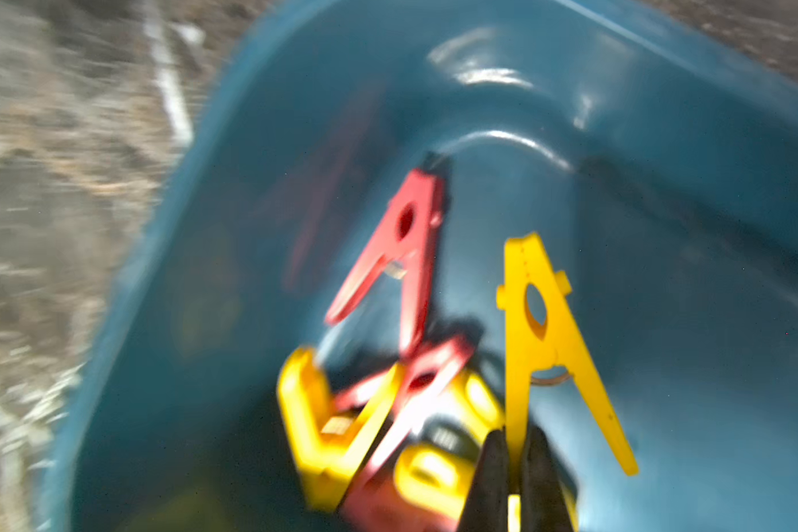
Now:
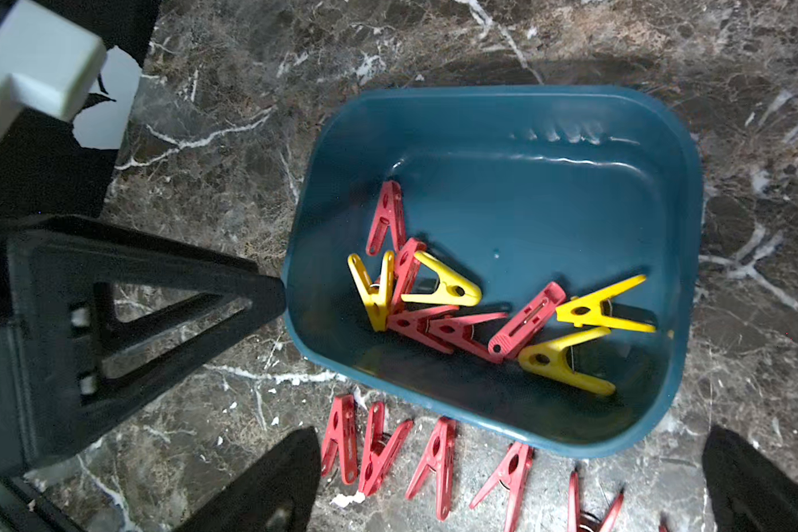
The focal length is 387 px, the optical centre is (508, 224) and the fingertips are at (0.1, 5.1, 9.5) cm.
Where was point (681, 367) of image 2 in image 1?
out of view
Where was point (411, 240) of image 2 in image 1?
[446, 337]
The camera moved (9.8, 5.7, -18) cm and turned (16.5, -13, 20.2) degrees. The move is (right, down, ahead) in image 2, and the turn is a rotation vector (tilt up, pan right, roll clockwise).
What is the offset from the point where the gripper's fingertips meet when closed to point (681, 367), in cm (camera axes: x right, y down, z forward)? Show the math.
Match in image 1: out of view, so can't triangulate
Depth ≈ 16.0 cm
Right of the camera ≈ 7.2 cm
Down from the camera ≈ 5.5 cm
Offset = (right, down, depth) − fingertips = (7.2, 5.5, 16.0) − (0.1, 5.1, 9.5) = (7.1, 0.4, 6.5) cm
Would the fingertips close on that exact spot? no
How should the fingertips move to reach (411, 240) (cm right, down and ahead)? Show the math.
Match in image 1: (446, 337)
Lens distortion: small
Corrected for the turn = (446, 337) rotated by (-16.5, 13, -20.2) degrees = (601, 473)
Disparity in y = 473 − 240 = 233 px
Pixels from centre = 473 − 224 = 249 px
Depth = (focal length × move down − pixels from centre × move ahead) / disparity = (387 × 5.7 − 249 × (-18)) / 233 = (2205.9 − (-4482)) / 233 = 6687.9 / 233 = 28.7 cm
Right of the camera = (x − centre x) × depth / focal length = (411 − 508) × 28.7 / 387 = -7.2 cm
Down from the camera = (y − centre y) × depth / focal length = (240 − 224) × 28.7 / 387 = 1.2 cm
Offset = (right, down, depth) − fingertips = (-7.2, 1.2, 28.7) − (0.1, 5.1, 9.5) = (-7.3, -3.9, 19.2) cm
Would the fingertips close on that exact spot? no
